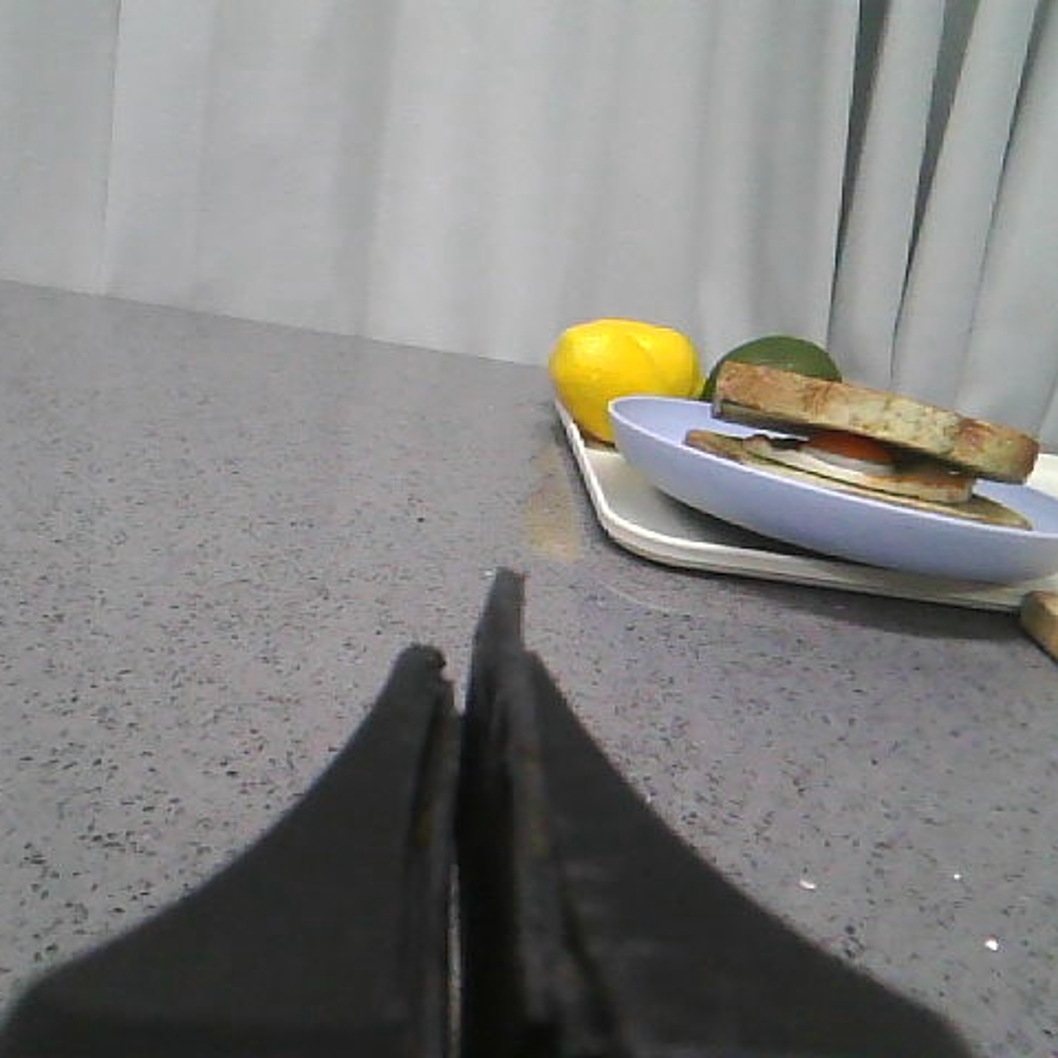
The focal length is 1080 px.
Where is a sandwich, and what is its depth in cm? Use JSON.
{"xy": [882, 446], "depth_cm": 47.2}
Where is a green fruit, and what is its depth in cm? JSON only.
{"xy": [779, 351], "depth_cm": 65.3}
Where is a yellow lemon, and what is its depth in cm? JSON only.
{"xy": [602, 362], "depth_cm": 57.8}
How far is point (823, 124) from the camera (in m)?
0.734
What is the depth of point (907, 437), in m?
0.457
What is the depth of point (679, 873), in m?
0.076
